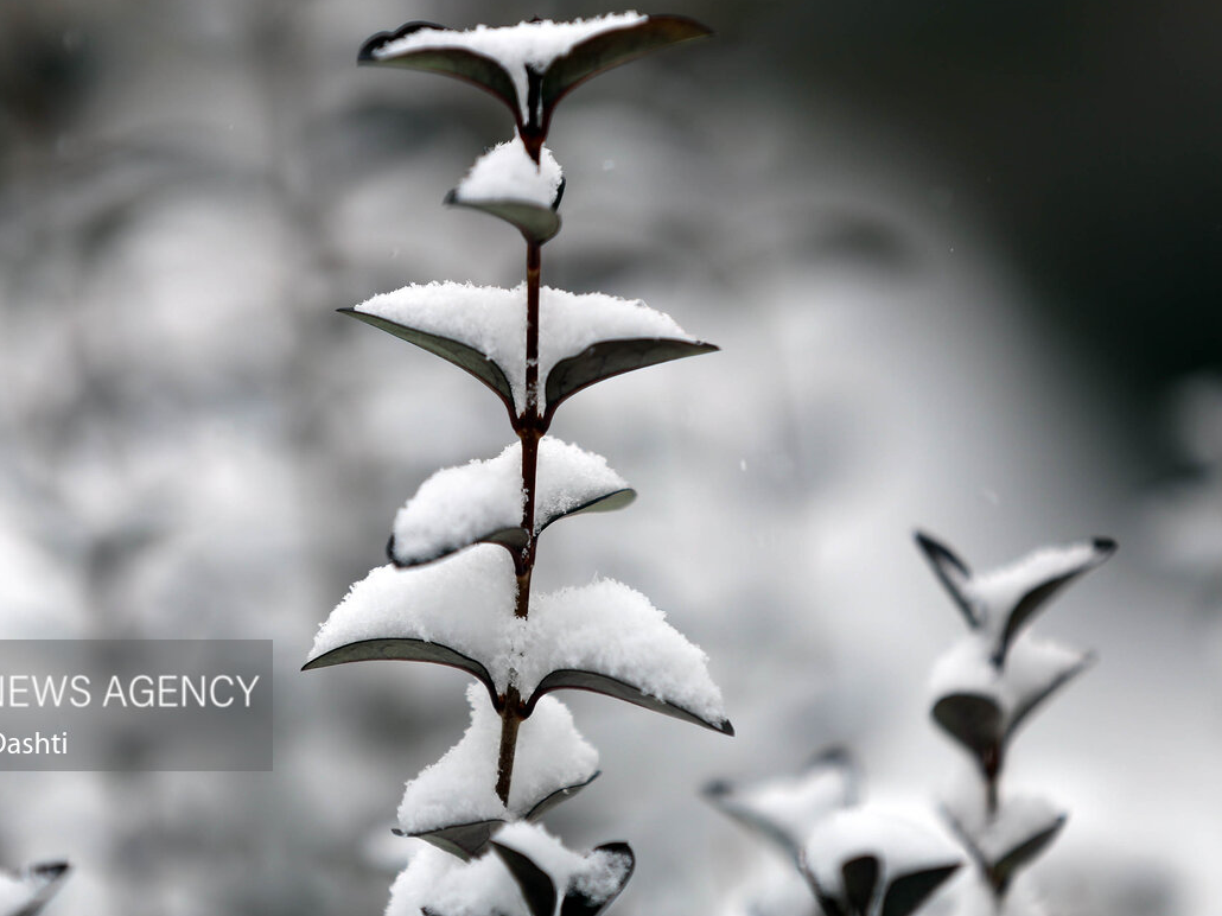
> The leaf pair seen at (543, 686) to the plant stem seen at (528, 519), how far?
About 2.0 cm.
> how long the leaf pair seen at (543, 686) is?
About 5.0 cm.
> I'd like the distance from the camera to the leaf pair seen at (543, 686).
About 13.9 cm.
